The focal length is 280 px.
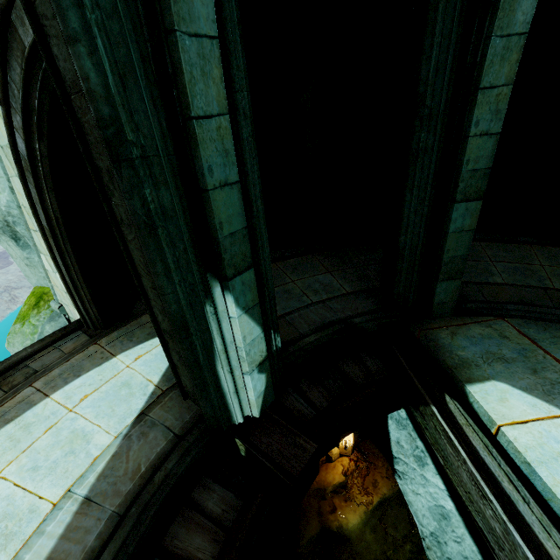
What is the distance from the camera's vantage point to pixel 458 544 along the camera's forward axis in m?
3.62

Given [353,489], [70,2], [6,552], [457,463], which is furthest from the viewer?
[353,489]

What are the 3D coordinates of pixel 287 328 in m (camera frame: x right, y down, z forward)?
(0.13, 0.82, 4.72)

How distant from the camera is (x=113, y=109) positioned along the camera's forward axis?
1.70 metres

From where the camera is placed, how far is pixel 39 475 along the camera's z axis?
3.01 m

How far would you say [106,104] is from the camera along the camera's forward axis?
1.66 meters

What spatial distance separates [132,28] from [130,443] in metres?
3.80

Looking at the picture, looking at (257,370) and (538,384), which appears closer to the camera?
(257,370)

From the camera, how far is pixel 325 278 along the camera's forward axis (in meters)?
6.03

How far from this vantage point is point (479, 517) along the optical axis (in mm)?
2889

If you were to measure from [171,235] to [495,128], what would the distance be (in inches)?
150

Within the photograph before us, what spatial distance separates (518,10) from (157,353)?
236 inches

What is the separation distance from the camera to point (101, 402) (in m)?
3.76

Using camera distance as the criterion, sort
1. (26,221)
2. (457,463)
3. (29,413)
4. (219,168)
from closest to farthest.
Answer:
(219,168) → (457,463) → (29,413) → (26,221)

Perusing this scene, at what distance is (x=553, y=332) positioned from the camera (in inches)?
164

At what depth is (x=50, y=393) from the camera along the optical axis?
4.00 metres

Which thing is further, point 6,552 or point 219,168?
point 6,552

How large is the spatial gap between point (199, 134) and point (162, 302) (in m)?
1.41

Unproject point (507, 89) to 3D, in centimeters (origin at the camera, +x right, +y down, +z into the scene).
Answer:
(249, -209, 307)

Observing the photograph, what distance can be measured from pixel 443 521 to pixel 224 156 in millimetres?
5318

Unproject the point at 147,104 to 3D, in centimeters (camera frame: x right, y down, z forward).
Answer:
(-83, -109, 174)

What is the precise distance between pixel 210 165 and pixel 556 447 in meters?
4.22

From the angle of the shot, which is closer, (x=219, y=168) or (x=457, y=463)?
(x=219, y=168)
